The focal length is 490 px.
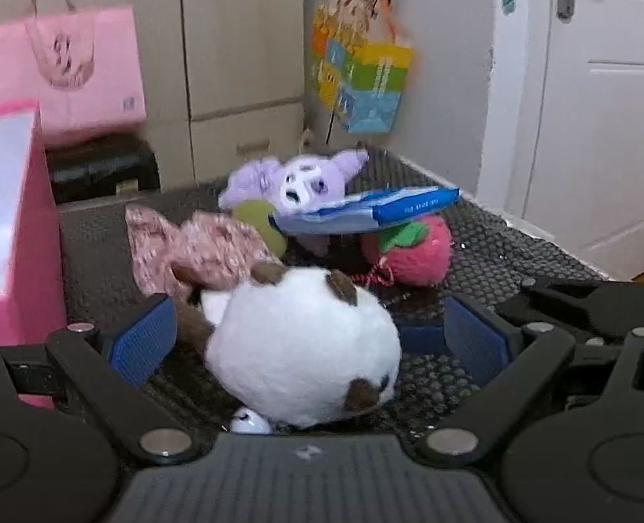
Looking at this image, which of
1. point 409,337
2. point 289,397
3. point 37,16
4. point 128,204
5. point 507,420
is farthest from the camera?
point 37,16

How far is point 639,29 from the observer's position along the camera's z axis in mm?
871

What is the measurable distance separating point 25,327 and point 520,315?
193 mm

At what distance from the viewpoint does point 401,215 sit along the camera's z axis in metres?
0.30

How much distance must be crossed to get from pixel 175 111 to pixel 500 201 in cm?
77.9

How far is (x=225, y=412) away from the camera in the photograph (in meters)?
0.23

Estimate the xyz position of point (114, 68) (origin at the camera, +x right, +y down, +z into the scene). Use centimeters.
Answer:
(-42.0, -37.9, 86.6)

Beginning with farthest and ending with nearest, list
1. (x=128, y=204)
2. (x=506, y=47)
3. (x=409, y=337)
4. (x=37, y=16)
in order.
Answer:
(x=37, y=16) → (x=506, y=47) → (x=128, y=204) → (x=409, y=337)

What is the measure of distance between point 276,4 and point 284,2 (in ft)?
0.08

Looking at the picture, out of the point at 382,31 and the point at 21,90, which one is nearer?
the point at 21,90

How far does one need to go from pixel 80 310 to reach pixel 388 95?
2.591 feet

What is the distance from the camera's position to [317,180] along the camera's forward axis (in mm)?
377

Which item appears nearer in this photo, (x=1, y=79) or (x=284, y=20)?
(x=1, y=79)

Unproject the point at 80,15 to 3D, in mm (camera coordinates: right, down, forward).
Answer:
(-498, -488, 817)

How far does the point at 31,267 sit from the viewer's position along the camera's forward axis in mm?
167

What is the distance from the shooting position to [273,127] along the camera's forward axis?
1306mm

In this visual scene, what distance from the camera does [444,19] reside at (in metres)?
0.80

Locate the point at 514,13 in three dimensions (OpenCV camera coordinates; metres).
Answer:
(0.337, -0.411, 0.710)

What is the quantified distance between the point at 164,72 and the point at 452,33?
2.191 feet

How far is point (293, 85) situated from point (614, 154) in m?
0.87

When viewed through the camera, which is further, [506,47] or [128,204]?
[506,47]

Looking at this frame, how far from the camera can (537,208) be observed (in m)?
0.97

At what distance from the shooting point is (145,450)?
6.1 centimetres
